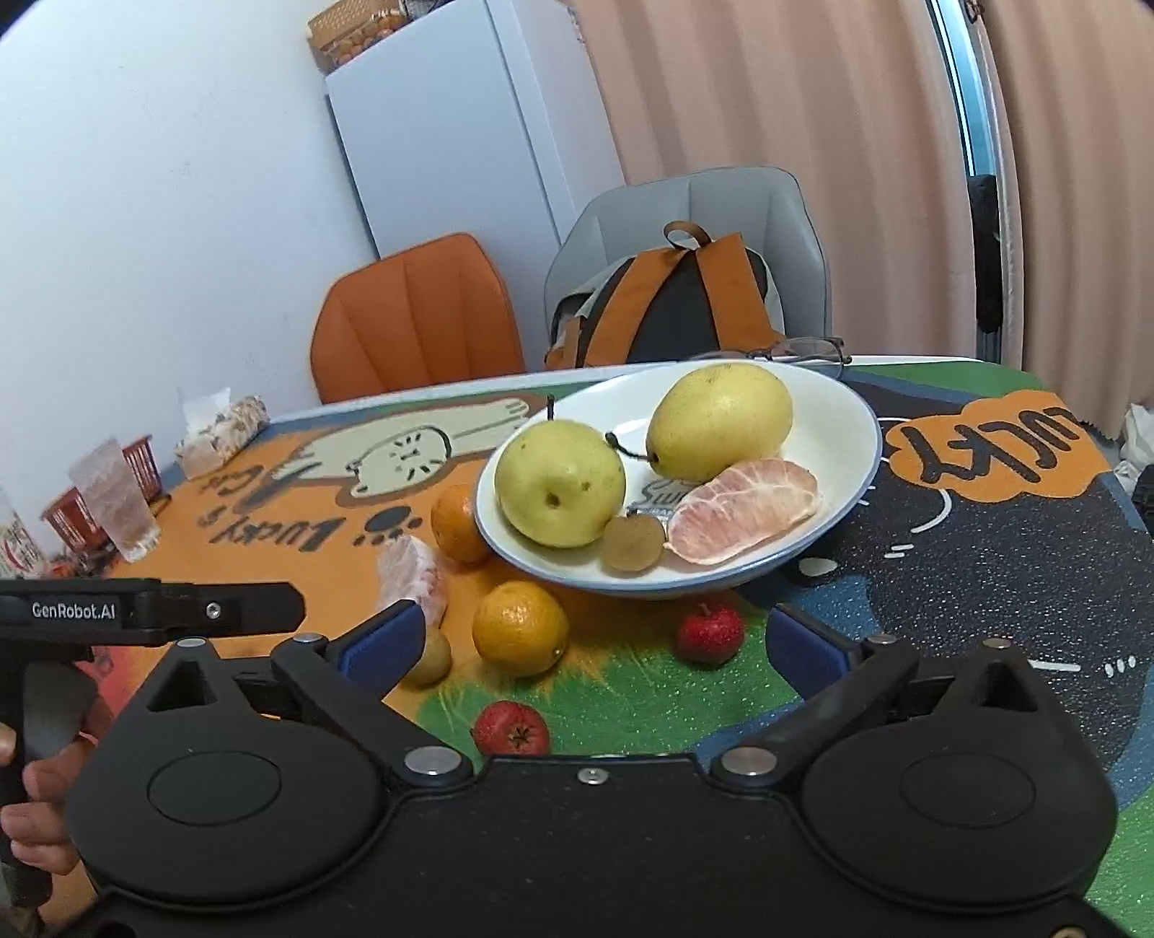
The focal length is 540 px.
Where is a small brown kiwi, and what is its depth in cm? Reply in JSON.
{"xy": [631, 542], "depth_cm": 23.2}
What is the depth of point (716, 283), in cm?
65.7
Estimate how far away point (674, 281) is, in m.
0.703
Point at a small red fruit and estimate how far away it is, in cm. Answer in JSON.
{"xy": [506, 727], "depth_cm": 16.7}
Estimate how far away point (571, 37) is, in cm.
103.3
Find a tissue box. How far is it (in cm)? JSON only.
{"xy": [210, 447], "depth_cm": 58.2}
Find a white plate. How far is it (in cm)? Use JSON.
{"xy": [835, 438], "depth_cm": 25.2}
